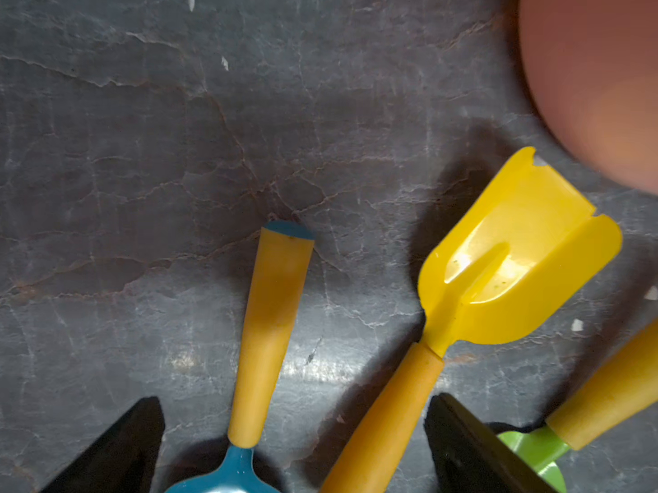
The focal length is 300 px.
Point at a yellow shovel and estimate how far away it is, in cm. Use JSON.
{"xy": [528, 244], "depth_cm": 15.4}
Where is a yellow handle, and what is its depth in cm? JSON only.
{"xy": [359, 475], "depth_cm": 14.6}
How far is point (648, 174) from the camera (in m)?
0.131
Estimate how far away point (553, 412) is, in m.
0.174
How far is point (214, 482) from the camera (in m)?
0.153
